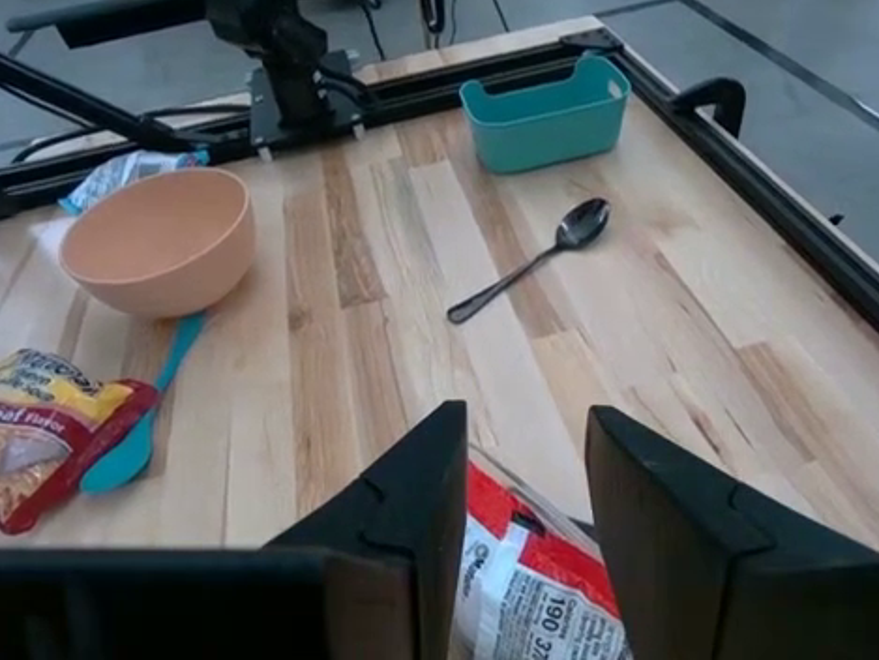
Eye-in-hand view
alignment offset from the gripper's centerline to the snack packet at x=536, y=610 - 1.1 cm right / 10.8 cm down
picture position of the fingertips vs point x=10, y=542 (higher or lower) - higher
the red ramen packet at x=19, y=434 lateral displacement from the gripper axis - 29.6 cm left
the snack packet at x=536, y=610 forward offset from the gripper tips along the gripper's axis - 6.3 cm
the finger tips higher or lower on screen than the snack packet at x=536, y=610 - higher
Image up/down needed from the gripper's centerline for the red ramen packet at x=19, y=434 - down
